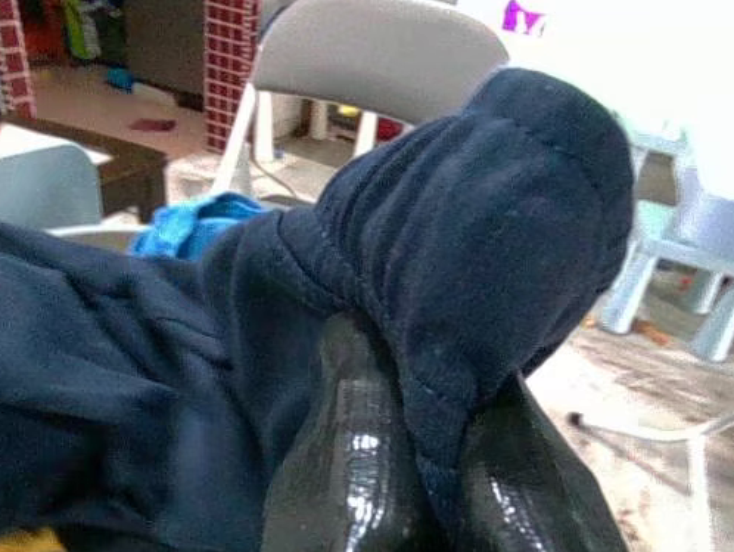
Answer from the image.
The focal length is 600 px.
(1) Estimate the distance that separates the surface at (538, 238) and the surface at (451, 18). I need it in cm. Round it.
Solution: 91
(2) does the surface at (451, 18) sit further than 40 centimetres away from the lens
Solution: yes
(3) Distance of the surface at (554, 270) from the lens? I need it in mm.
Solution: 66
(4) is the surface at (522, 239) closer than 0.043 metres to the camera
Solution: no
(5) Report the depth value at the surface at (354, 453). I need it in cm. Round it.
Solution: 6
